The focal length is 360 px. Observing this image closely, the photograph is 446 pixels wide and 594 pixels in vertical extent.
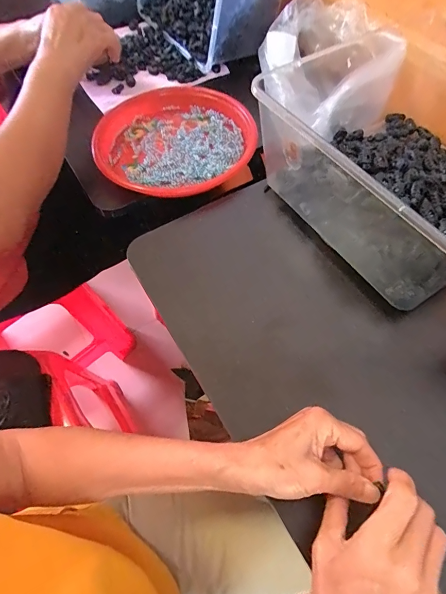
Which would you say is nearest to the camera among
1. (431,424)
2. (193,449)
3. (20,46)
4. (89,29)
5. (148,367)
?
(193,449)

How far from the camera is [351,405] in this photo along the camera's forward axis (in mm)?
466

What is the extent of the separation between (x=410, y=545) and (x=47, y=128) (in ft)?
1.914

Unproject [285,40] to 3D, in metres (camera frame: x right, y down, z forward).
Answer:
(0.101, -0.414, 0.582)

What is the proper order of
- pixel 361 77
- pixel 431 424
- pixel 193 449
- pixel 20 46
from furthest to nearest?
pixel 20 46, pixel 361 77, pixel 431 424, pixel 193 449

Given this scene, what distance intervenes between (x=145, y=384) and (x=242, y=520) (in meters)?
0.827

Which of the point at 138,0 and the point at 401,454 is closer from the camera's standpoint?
the point at 401,454

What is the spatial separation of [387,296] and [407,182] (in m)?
0.131

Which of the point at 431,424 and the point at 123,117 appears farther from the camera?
the point at 123,117

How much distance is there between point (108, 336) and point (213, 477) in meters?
0.873

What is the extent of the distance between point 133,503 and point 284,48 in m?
0.707

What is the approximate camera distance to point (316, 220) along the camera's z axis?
1.477 feet

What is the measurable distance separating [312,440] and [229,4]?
671 mm

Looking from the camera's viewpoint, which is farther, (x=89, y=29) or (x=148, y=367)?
(x=148, y=367)

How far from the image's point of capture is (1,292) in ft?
2.081

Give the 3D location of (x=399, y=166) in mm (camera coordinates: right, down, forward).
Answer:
(211, -156, 431)

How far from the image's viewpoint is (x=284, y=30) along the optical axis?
1.905ft

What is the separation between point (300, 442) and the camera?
11.14 inches

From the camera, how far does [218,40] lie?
62.6 cm

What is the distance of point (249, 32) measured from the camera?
649 mm

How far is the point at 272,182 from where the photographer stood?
0.513m

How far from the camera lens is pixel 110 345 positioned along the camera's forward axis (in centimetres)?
111.2

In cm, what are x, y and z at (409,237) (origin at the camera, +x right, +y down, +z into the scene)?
(20.5, -6.6, 39.7)
